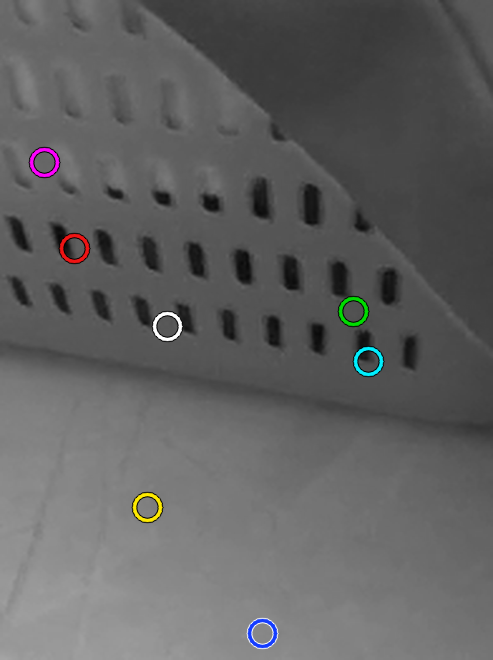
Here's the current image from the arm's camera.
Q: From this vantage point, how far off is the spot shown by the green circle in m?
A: ~0.148m
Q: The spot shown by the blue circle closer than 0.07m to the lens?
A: No
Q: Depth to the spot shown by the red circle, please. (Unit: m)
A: ~0.158m
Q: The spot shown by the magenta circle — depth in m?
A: ~0.149m
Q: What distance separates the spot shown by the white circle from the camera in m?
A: ~0.163m
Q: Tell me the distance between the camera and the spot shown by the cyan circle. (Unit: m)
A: ~0.154m
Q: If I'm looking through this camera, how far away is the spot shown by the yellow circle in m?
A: ~0.148m
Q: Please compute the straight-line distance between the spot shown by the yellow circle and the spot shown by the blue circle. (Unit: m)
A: ~0.031m
